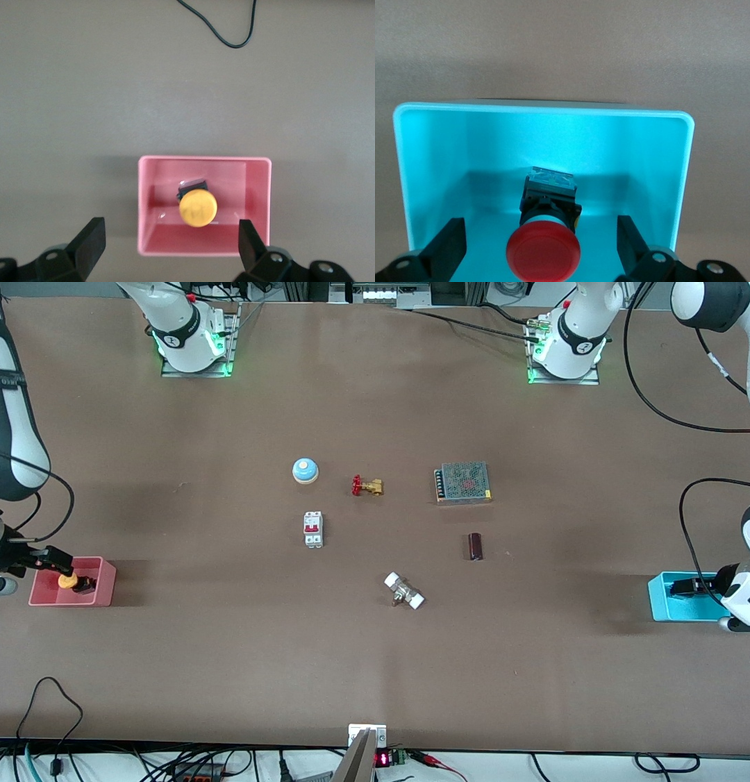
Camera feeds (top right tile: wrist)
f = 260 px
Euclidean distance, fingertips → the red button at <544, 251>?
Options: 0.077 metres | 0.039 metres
0.039 metres
